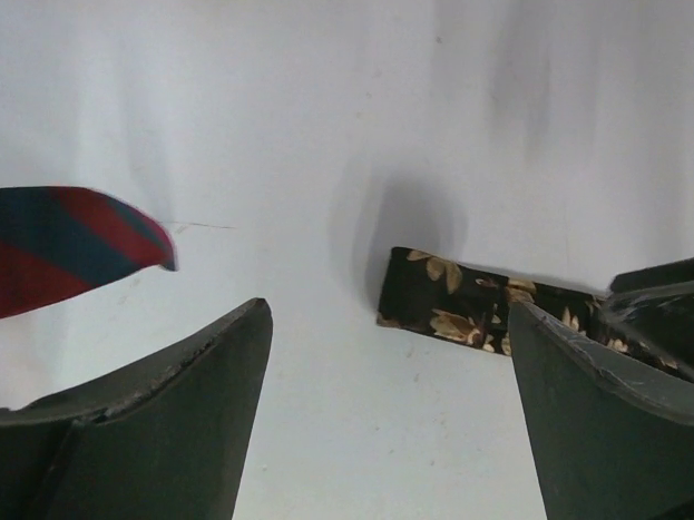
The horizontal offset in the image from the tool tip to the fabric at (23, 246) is 0.11 m left.
